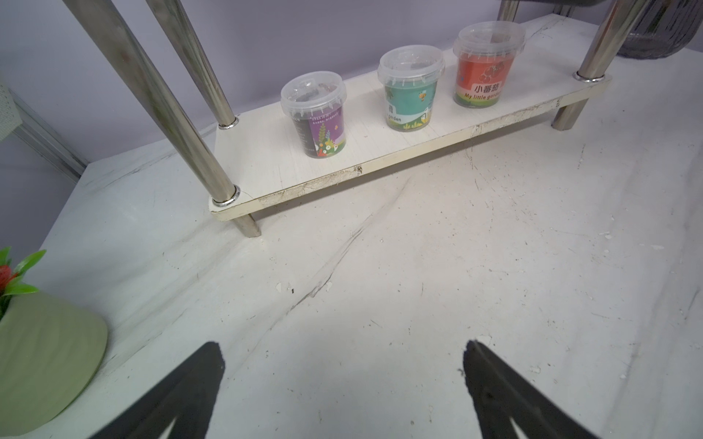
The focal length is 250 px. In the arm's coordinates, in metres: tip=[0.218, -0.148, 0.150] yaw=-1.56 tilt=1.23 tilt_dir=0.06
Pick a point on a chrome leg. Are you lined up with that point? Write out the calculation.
Chrome leg: at (613, 31)
Going straight down, the gripper lands at: (369, 409)
Error right in the picture ≈ 0.292 m
Error up in the picture ≈ 0.291 m
Picture right, in the arm's axes = (cos(yaw), sin(yaw)) = (cos(-1.56), sin(-1.56)) = (0.011, -1.000)
Picture up, in the arm's axes = (-sin(yaw), cos(yaw)) = (1.000, 0.011)
Move = error right × picture right + error up × picture up = 0.292 × (0.011, -1.000) + 0.291 × (1.000, 0.011) = (0.294, -0.289) m
Goal = tip + move = (0.218, -0.148) + (0.294, -0.289) = (0.512, -0.437) m
Length of the move = √(0.294² + (-0.289)²) = 0.412 m
Lined up (within 0.02 m)? 0.412 ≥ 0.02, so no
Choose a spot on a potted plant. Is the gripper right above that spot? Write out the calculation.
Potted plant: at (52, 334)
Going straight down, the gripper lands at: (369, 409)
Error right in the picture ≈ -0.263 m
Error up in the picture ≈ 0.046 m
Picture right, in the arm's axes = (cos(yaw), sin(yaw)) = (cos(-1.56), sin(-1.56)) = (0.011, -1.000)
Picture up, in the arm's axes = (-sin(yaw), cos(yaw)) = (1.000, 0.011)
Move = error right × picture right + error up × picture up = -0.263 × (0.011, -1.000) + 0.046 × (1.000, 0.011) = (0.043, 0.264) m
Goal = tip + move = (0.218, -0.148) + (0.043, 0.264) = (0.261, 0.116) m
Length of the move = √(0.043² + 0.264²) = 0.267 m
Lined up (within 0.02 m)? 0.267 ≥ 0.02, so no
